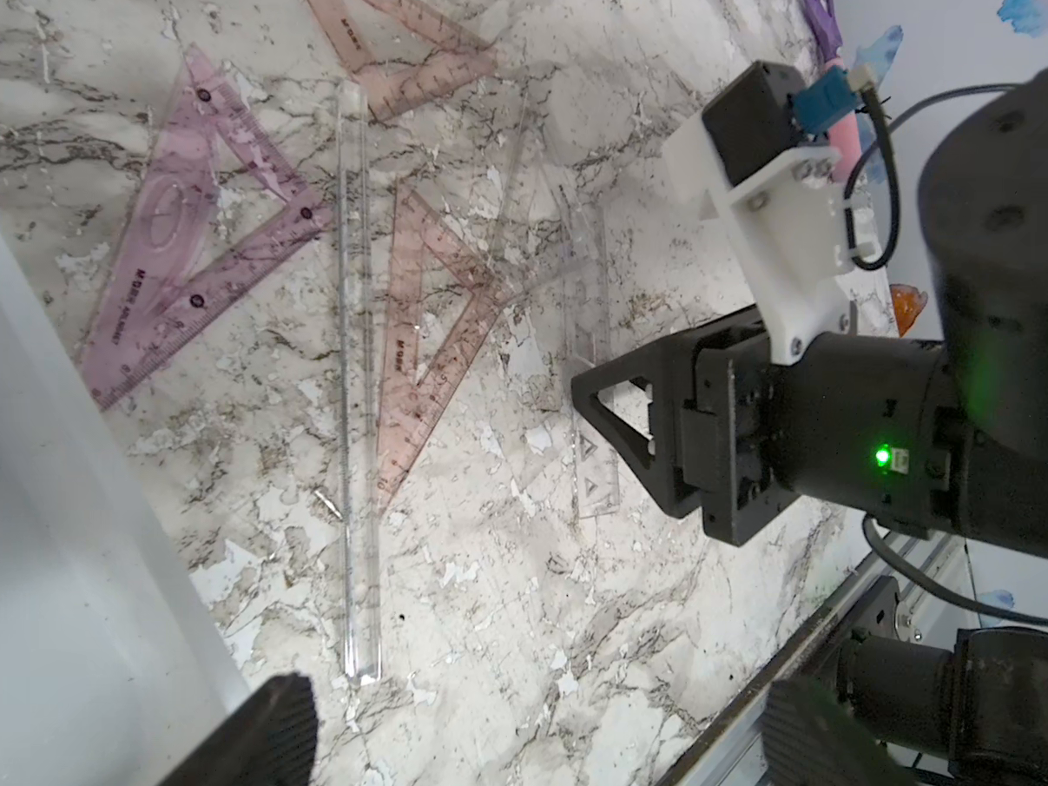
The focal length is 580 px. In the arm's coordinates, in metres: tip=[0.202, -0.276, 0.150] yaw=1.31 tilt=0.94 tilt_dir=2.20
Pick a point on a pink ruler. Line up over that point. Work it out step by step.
Pink ruler: pixel (157, 307)
Going straight down, the gripper lands at: (272, 603)
Error right in the image ≈ -0.043 m
Error up in the image ≈ 0.089 m
Image right, in the arm's axes = (cos(yaw), sin(yaw)) = (cos(1.31), sin(1.31)) = (0.258, 0.966)
Image up, in the arm's axes = (-sin(yaw), cos(yaw)) = (-0.966, 0.258)
Move = error right × image right + error up × image up = -0.043 × (0.258, 0.966) + 0.089 × (-0.966, 0.258) = (-0.097, -0.019) m
New position = tip + move = (0.202, -0.276) + (-0.097, -0.019) = (0.105, -0.295) m
Length of the move = √((-0.097)² + (-0.019)²) = 0.099 m
Lined up before moving (within 0.02 m)? 0.099 ≥ 0.02, so no
